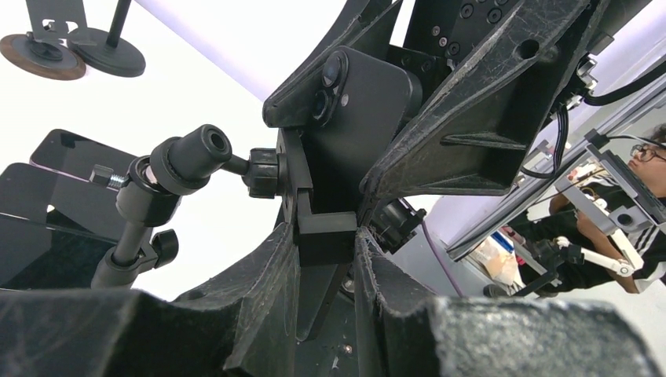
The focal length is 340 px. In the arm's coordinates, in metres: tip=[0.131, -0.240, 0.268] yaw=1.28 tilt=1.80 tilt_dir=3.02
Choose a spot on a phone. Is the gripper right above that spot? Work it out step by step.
Phone: at (67, 153)
Going straight down, the gripper lands at: (326, 230)
Error right in the picture ≈ -0.207 m
Error up in the picture ≈ 0.235 m
Picture right, in the arm's axes = (cos(yaw), sin(yaw)) = (cos(1.28), sin(1.28)) = (0.287, 0.958)
Picture up, in the arm's axes = (-sin(yaw), cos(yaw)) = (-0.958, 0.287)
Move = error right * picture right + error up * picture up = -0.207 * (0.287, 0.958) + 0.235 * (-0.958, 0.287) = (-0.285, -0.131) m
New position = tip + move = (0.131, -0.240) + (-0.285, -0.131) = (-0.154, -0.371) m
Distance to move = sqrt((-0.285)^2 + (-0.131)^2) = 0.314 m
Lined up (within 0.02 m)? 0.314 >= 0.02, so no
